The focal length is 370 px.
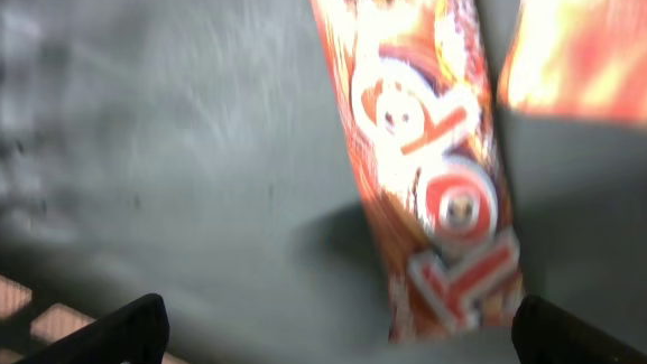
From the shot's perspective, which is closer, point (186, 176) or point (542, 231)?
point (542, 231)

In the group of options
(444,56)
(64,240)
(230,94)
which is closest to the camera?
(444,56)

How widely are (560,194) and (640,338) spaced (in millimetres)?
64

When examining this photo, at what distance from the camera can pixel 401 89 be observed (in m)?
0.10

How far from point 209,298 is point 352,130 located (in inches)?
3.83

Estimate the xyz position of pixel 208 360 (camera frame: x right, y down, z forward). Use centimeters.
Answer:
(-4.9, 7.5, 15.4)

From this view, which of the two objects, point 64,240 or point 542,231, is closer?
point 542,231

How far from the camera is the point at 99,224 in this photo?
0.519 feet

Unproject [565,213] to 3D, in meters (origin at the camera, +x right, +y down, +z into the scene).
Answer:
(0.080, 0.010, 0.116)

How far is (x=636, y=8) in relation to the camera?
86 millimetres

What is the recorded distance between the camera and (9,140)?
155mm

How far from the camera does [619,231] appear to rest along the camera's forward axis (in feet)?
0.38

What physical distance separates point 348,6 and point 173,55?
0.07 m

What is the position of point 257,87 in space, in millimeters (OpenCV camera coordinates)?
(-23, -32, 127)

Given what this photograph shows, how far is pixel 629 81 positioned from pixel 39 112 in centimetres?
20.2

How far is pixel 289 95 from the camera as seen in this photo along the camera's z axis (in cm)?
12.5

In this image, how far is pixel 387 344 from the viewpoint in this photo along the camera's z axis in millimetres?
144

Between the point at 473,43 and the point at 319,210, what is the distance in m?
0.07

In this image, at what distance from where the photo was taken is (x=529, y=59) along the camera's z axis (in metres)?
0.10

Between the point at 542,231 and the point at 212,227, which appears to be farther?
the point at 212,227

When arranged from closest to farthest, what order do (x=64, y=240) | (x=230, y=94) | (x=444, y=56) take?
(x=444, y=56) → (x=230, y=94) → (x=64, y=240)

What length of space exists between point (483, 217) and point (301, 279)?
0.07m

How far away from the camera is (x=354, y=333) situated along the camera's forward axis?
146 millimetres
